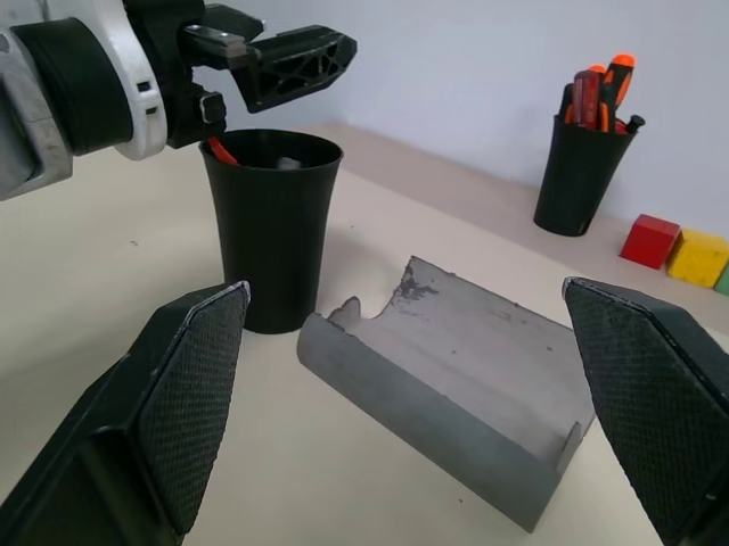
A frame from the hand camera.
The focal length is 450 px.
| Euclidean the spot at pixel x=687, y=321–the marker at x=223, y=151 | 8.4 inches. |
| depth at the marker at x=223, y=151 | 9.1 inches. |
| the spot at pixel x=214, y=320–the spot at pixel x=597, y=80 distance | 18.4 inches. |
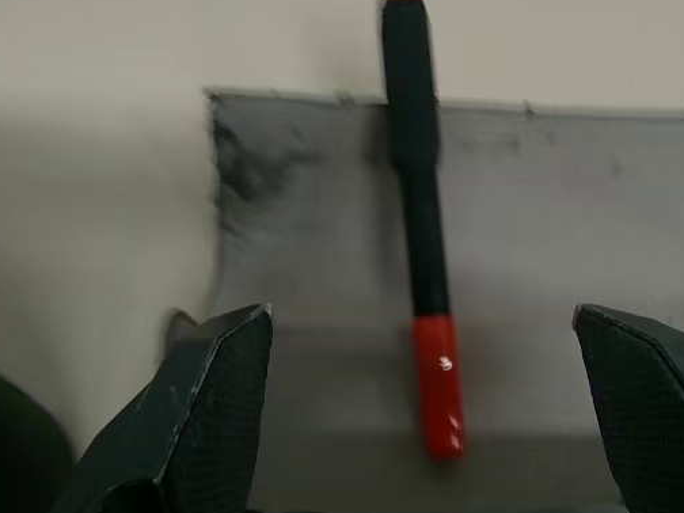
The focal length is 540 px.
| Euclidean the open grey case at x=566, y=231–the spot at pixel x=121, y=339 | 5.3 inches. |
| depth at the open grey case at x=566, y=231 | 6.4 inches. |
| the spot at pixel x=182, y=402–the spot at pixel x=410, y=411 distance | 3.3 inches. |
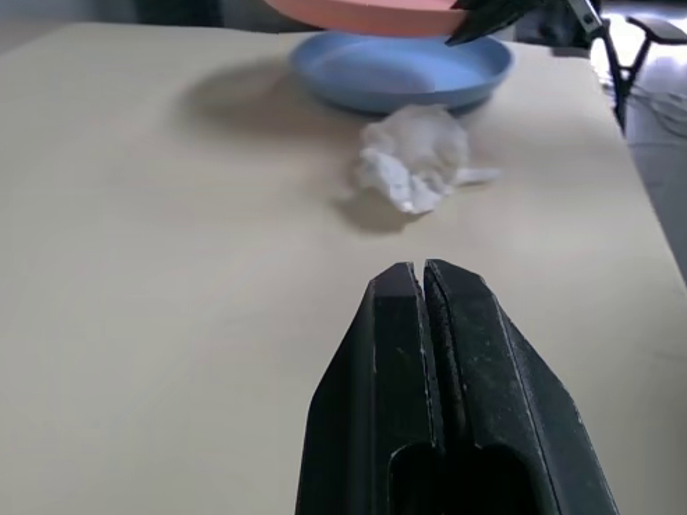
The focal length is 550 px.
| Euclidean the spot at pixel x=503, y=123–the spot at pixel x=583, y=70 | 6.1 inches. |
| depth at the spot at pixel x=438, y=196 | 12.7 inches. |
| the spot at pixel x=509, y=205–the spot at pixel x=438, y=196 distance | 1.6 inches. |
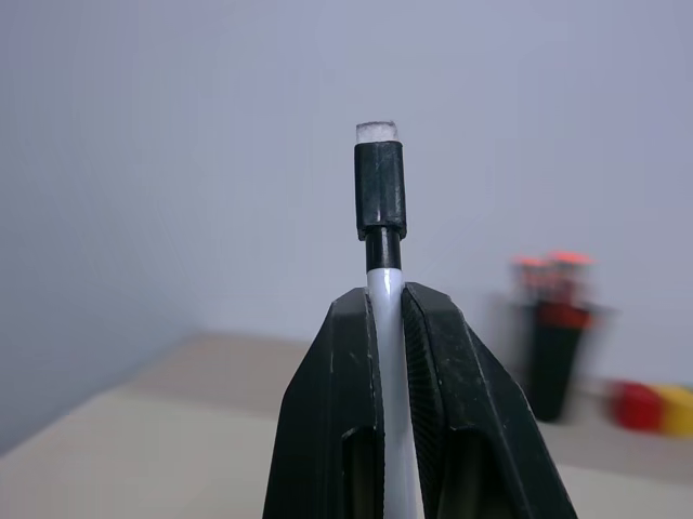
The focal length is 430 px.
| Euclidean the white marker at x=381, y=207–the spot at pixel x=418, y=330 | 1.7 inches. |
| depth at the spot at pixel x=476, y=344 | 2.8 inches. |
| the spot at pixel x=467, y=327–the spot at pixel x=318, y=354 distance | 1.0 inches. |
